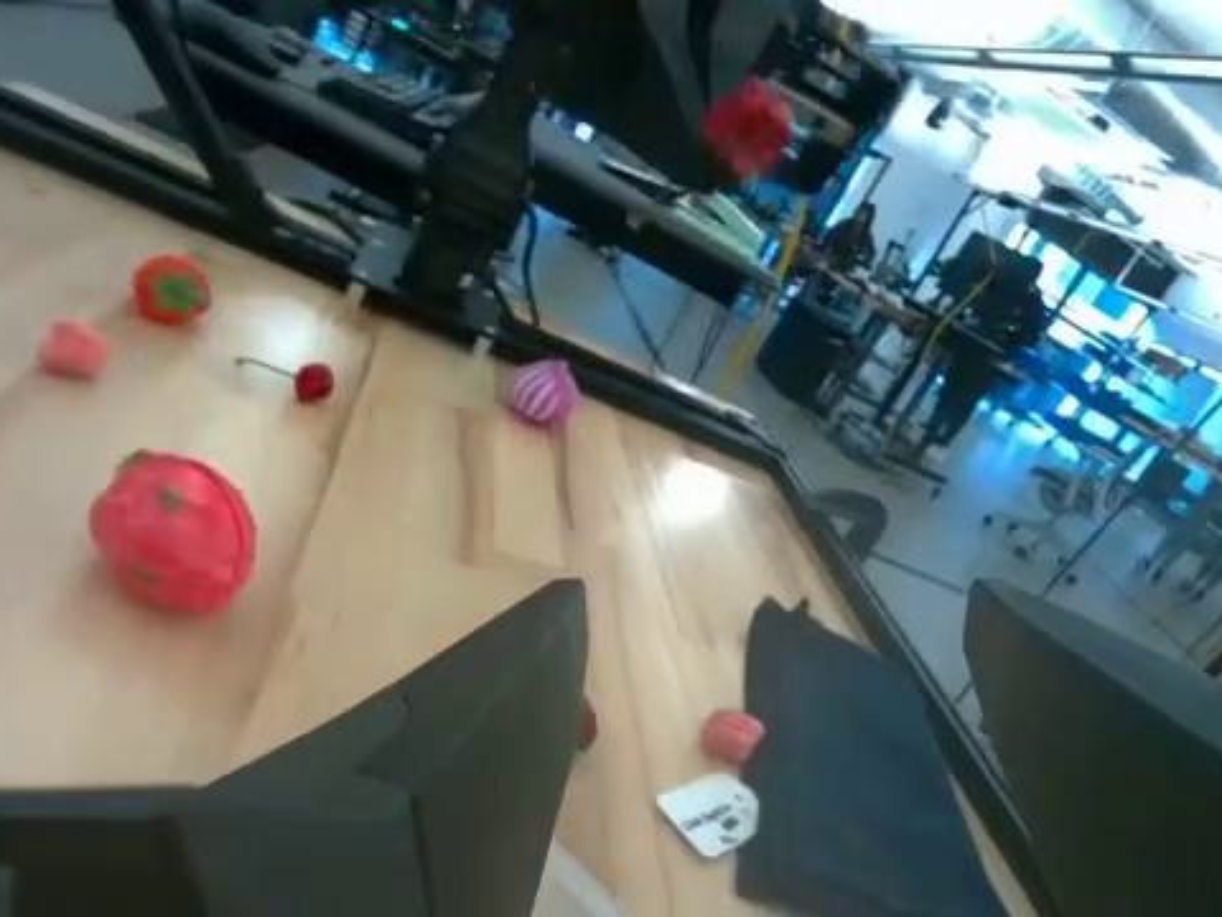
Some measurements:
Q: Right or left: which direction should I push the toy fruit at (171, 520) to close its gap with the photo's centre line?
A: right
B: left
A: A
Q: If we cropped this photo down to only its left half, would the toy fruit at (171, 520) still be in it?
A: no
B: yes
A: B
